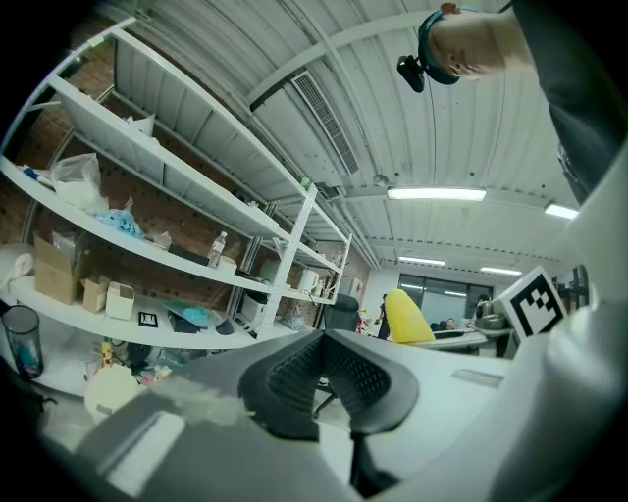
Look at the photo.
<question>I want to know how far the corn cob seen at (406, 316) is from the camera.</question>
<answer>15.6 cm.</answer>
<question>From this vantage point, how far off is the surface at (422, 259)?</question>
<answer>319.4 cm.</answer>
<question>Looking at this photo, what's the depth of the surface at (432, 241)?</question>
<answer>295.7 cm.</answer>
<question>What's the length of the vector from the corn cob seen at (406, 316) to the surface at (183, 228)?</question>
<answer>149.0 cm.</answer>
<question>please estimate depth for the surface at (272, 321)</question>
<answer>104.2 cm.</answer>
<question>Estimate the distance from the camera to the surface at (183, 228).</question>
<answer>96.1 cm.</answer>
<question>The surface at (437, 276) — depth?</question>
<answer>411.7 cm.</answer>
